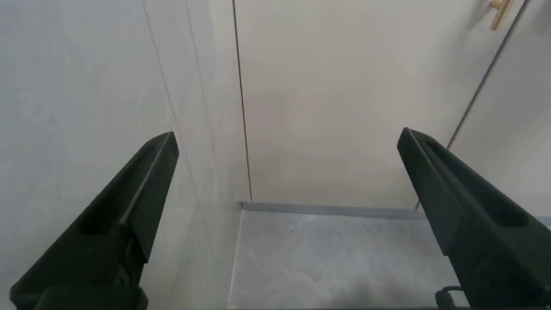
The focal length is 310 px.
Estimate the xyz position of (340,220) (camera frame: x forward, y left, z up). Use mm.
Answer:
(821, -173, -176)

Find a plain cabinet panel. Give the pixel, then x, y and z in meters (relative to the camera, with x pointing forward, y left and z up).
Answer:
(361, 93), at (0.516, -0.145, 0.104)

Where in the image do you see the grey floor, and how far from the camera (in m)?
[342, 253], 0.761 m

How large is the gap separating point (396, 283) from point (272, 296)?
29.2 centimetres

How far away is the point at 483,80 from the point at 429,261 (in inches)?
18.10

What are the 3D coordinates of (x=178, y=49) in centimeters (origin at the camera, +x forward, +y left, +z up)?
(32.7, 10.6, 11.6)

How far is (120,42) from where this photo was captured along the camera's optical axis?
218 millimetres

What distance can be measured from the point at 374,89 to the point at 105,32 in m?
0.416

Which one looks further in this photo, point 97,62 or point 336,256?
point 336,256

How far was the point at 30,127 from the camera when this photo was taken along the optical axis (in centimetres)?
14.8

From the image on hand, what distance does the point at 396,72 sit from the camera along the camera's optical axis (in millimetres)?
487

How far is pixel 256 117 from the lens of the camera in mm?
554

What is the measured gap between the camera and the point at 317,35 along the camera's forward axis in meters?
0.449

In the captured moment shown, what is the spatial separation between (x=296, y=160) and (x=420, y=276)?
0.422m

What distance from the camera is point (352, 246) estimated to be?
30.51 inches

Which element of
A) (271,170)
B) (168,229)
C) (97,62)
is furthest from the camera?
(271,170)

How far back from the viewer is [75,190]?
182 mm

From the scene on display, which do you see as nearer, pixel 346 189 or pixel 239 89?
pixel 239 89

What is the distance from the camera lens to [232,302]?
2.219 feet
